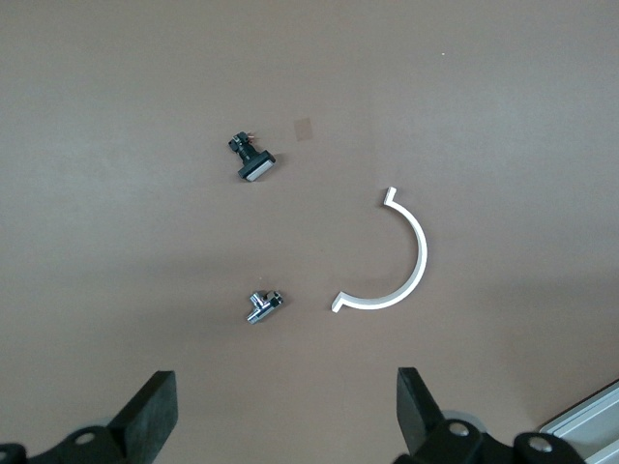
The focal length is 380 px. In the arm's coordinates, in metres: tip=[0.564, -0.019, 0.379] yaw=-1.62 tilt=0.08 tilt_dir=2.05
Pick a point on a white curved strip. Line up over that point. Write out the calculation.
White curved strip: pixel (423, 253)
Where the gripper would land: (323, 245)
Offset right in the image ~ 0.141 m
Offset up in the image ~ -0.011 m
Image right, in the arm's axes = (cos(yaw), sin(yaw)) = (cos(-1.62), sin(-1.62)) = (-0.049, -0.999)
Image up, in the arm's axes = (-sin(yaw), cos(yaw)) = (0.999, -0.049)
Move = offset right * image right + offset up * image up = 0.141 * (-0.049, -0.999) + (-0.011) * (0.999, -0.049) = (-0.018, -0.140) m
Target = tip + move = (0.564, -0.019) + (-0.018, -0.140) = (0.546, -0.159) m
Distance to move = sqrt((-0.018)**2 + (-0.140)**2) = 0.141 m
Lined up before moving (within 0.02 m)? 0.141 >= 0.02, so no
